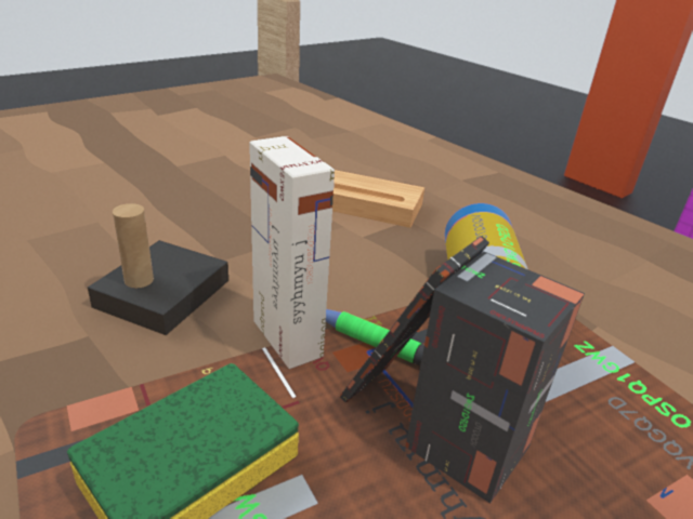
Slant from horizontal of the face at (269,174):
90 deg
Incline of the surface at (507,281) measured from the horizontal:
0 deg
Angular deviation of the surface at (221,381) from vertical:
90 deg
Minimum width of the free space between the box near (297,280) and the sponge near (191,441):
3.6 centimetres
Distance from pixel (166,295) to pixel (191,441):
13.2 centimetres
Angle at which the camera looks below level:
32 deg
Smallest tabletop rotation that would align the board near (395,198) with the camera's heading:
74 deg
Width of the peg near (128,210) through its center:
1.9 centimetres
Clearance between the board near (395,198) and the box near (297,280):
16.1 centimetres
